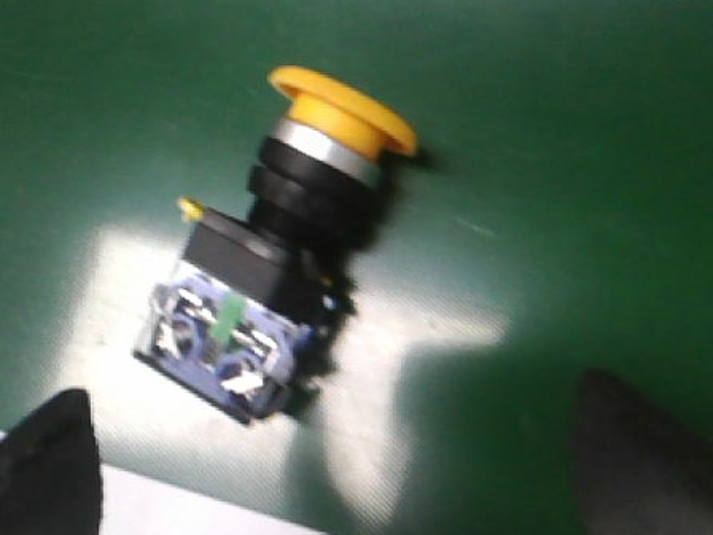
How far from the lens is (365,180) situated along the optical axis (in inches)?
7.16

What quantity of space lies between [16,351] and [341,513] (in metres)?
0.10

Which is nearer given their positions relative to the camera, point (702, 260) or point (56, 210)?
point (702, 260)

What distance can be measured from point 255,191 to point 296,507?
0.08 m

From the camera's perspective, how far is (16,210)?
21.9cm

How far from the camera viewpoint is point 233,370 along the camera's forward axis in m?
0.18

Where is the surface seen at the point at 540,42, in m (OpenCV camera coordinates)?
(0.047, -0.058, 0.201)

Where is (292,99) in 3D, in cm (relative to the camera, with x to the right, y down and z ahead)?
(-1.7, -4.6, 21.0)

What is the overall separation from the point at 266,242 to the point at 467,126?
0.06 metres

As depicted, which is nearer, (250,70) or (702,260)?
(702,260)

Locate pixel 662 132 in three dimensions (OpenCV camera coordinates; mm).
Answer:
(75, -33, 194)

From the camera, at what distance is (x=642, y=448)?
0.10 metres

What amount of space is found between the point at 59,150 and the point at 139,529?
134 millimetres

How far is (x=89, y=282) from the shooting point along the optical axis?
213 mm

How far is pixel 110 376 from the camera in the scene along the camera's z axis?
0.21 meters

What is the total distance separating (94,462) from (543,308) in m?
0.12

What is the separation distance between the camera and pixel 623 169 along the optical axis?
194 millimetres

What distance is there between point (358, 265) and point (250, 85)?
5.9cm

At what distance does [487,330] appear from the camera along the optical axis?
0.639 ft

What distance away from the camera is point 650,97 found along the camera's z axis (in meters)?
0.20

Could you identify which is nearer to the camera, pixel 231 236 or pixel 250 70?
pixel 231 236
